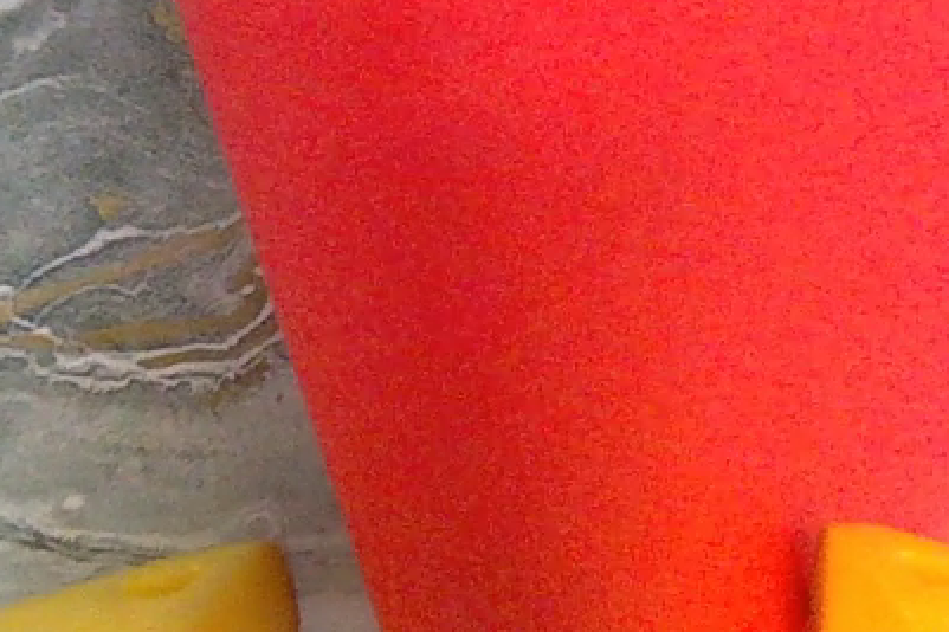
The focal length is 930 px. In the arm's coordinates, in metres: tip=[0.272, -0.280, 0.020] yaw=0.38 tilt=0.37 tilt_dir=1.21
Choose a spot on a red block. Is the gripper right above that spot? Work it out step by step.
Red block: pixel (635, 10)
Spot straight below the gripper: (538, 576)
Error right in the picture ≈ 0.009 m
Error up in the picture ≈ 0.056 m
Picture right, in the arm's axes = (cos(yaw), sin(yaw)) = (cos(0.38), sin(0.38)) = (0.929, 0.371)
Picture up, in the arm's axes = (-sin(yaw), cos(yaw)) = (-0.371, 0.929)
Move = error right × picture right + error up × picture up = 0.009 × (0.929, 0.371) + 0.056 × (-0.371, 0.929) = (-0.012, 0.055) m
Goal = tip + move = (0.272, -0.280) + (-0.012, 0.055) = (0.260, -0.225) m
Distance to move = √((-0.012)² + 0.055²) = 0.056 m
Lined up (within 0.02 m)? 0.056 ≥ 0.02, so no
